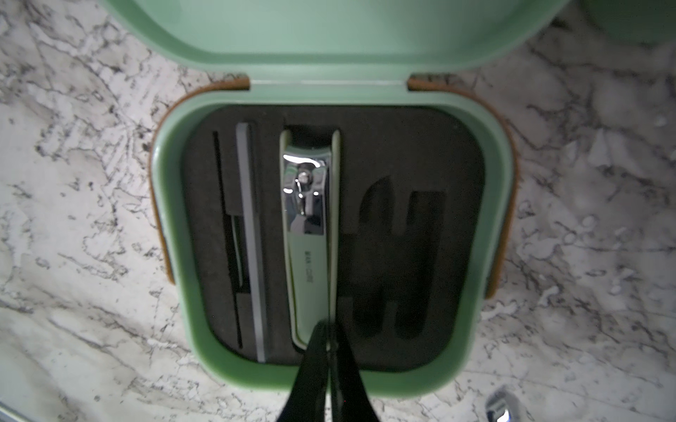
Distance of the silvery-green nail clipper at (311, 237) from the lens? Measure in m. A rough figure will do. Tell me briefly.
Its depth is about 0.08 m.
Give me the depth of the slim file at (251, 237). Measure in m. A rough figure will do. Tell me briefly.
That's 0.08 m.
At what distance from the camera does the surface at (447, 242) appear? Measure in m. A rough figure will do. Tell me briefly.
It's about 0.08 m away.
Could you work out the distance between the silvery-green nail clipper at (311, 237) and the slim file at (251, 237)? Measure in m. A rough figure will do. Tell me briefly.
roughly 0.02 m
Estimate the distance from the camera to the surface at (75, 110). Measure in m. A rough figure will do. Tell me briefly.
Looks like 0.09 m.
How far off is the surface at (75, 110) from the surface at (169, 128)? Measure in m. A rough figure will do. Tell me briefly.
About 0.06 m.
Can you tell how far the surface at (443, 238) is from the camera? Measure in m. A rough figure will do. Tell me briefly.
0.08 m or so.
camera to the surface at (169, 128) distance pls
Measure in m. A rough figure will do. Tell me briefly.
0.07 m, roughly.
